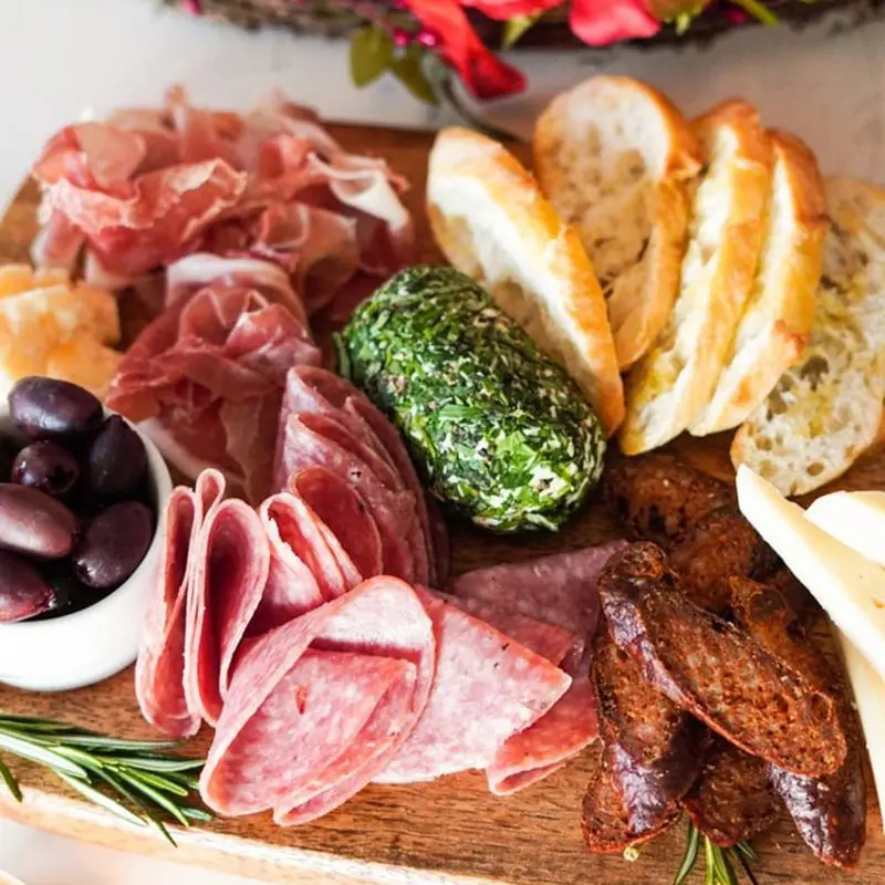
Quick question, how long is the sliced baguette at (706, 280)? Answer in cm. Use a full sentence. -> The longest visible dimension of the sliced baguette at (706, 280) is 10.5 cm.
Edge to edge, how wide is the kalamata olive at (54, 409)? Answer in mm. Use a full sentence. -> A grasp on the kalamata olive at (54, 409) requires a jaw opening of about 16 mm.
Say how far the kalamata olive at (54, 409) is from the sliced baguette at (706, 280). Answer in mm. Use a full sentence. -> The distance from the kalamata olive at (54, 409) to the sliced baguette at (706, 280) is 191 mm.
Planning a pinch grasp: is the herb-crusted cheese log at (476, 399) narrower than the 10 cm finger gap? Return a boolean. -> true
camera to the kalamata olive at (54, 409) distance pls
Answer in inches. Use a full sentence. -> In this image, the depth of the kalamata olive at (54, 409) is roughly 17.9 in.
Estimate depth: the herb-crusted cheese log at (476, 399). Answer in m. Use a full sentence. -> The depth of the herb-crusted cheese log at (476, 399) is 0.474 m.
